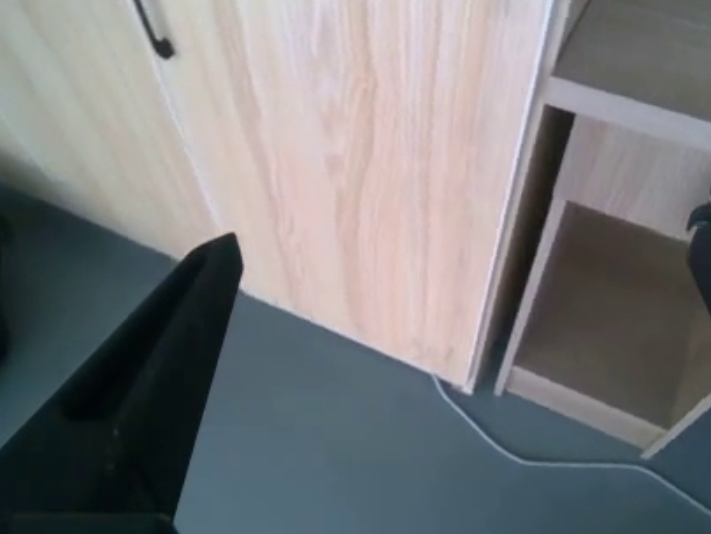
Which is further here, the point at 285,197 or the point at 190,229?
the point at 190,229

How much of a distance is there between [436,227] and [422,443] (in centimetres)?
48.4

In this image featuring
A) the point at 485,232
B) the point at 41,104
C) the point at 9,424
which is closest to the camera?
the point at 485,232

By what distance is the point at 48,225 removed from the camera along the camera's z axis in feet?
4.368

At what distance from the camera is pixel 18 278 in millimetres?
1253

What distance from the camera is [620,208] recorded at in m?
0.546

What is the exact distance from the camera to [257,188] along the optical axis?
2.596 ft

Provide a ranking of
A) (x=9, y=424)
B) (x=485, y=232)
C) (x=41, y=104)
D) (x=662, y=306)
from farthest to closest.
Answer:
(x=9, y=424) > (x=662, y=306) > (x=41, y=104) > (x=485, y=232)

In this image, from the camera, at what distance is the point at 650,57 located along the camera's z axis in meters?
0.474

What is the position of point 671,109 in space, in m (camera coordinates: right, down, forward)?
(0.249, -0.123, 0.436)

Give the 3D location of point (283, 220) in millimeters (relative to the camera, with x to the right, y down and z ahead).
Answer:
(-95, -61, 820)

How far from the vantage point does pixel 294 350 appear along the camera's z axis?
1.125 m

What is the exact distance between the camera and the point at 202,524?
3.107 ft

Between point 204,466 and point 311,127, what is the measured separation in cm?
63.6

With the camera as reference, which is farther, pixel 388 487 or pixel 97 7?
pixel 388 487

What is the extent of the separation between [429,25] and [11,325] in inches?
41.56

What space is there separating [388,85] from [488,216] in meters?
0.179

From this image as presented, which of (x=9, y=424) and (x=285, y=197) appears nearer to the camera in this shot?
(x=285, y=197)

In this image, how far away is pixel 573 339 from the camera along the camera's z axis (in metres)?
0.961

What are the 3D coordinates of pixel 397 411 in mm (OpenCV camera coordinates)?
(81, 265, 1041)

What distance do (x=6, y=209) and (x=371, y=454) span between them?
984 mm

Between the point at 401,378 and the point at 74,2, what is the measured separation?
75.5cm

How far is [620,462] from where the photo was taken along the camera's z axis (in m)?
0.967
